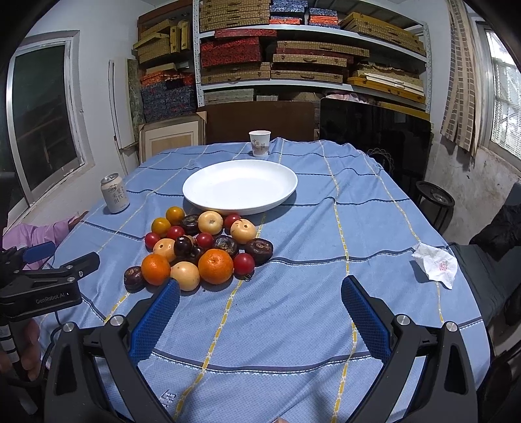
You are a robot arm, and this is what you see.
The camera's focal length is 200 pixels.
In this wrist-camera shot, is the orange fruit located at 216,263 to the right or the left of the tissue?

left

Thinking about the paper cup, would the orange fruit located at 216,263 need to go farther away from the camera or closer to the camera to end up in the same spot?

farther

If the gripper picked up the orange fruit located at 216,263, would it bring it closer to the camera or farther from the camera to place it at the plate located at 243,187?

farther

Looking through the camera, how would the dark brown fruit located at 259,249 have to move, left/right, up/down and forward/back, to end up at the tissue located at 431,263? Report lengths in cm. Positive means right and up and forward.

+26.1, -2.4, -7.0

